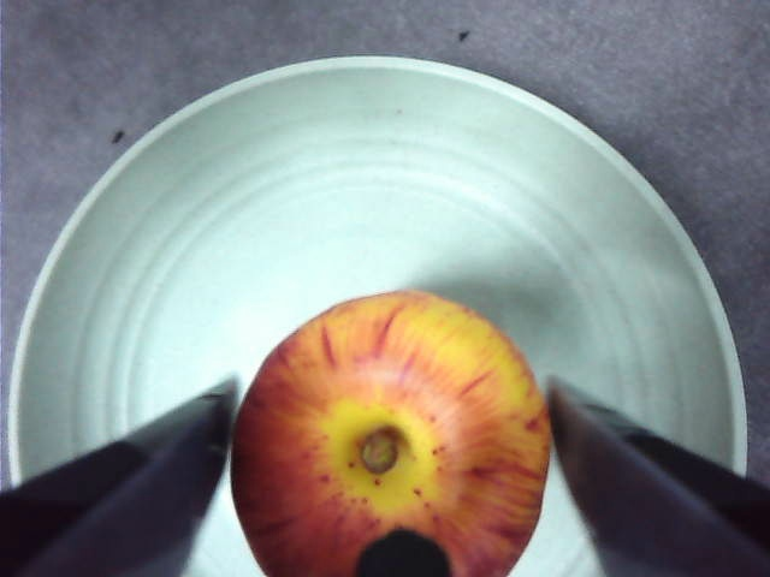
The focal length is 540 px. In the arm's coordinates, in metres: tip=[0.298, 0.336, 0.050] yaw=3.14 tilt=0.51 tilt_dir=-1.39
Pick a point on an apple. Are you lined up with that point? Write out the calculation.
Apple: at (397, 415)
Where the gripper would land: (394, 391)
Error right in the picture: about 0.003 m
Error up in the picture: about -0.002 m
Picture right, in the arm's axes = (cos(yaw), sin(yaw)) = (cos(3.14), sin(3.14)) = (-1.000, 0.002)
Picture up, in the arm's axes = (-sin(yaw), cos(yaw)) = (-0.002, -1.000)
Move = error right * picture right + error up * picture up = 0.003 * (-1.000, 0.002) + (-0.002) * (-0.002, -1.000) = (-0.003, 0.002) m
New position = tip + move = (0.298, 0.336) + (-0.003, 0.002) = (0.295, 0.338) m
Length of the move = sqrt((-0.003)^2 + 0.002^2) = 0.004 m
Lined up (within 0.02 m)? 0.004 < 0.02, so yes
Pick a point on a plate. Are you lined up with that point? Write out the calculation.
Plate: at (321, 183)
Where the gripper would land: (394, 391)
Error right in the picture: about -0.027 m
Error up in the picture: about 0.064 m
Picture right, in the arm's axes = (cos(yaw), sin(yaw)) = (cos(3.14), sin(3.14)) = (-1.000, 0.002)
Picture up, in the arm's axes = (-sin(yaw), cos(yaw)) = (-0.002, -1.000)
Move = error right * picture right + error up * picture up = -0.027 * (-1.000, 0.002) + 0.064 * (-0.002, -1.000) = (0.027, -0.064) m
New position = tip + move = (0.298, 0.336) + (0.027, -0.064) = (0.325, 0.272) m
Length of the move = sqrt(0.027^2 + (-0.064)^2) = 0.069 m
Lined up (within 0.02 m)? 0.069 >= 0.02, so no
